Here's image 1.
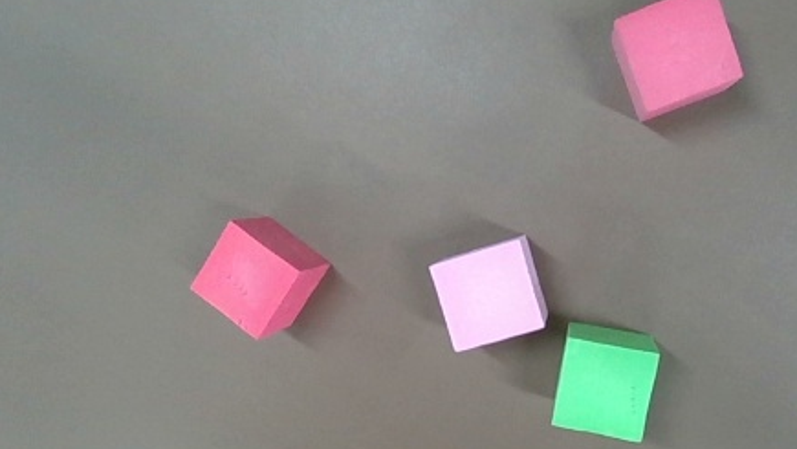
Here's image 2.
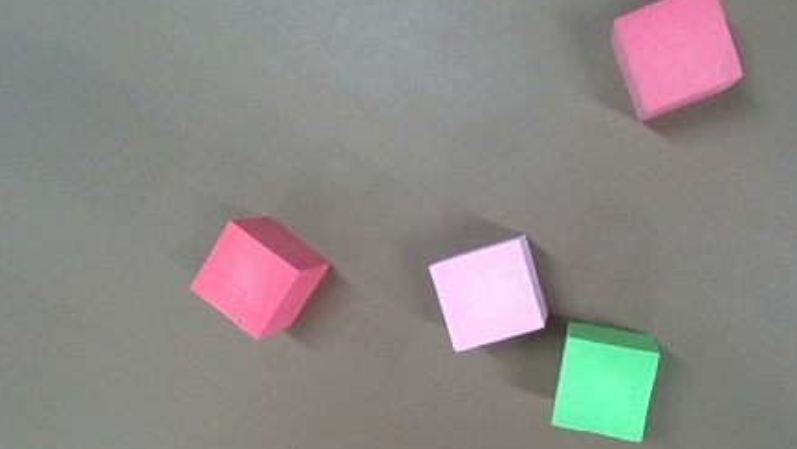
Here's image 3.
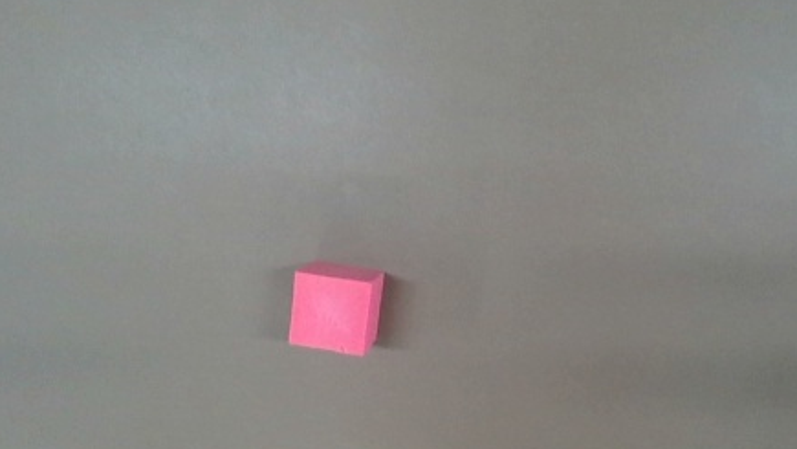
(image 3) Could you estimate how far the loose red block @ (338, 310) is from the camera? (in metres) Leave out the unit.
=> 0.559
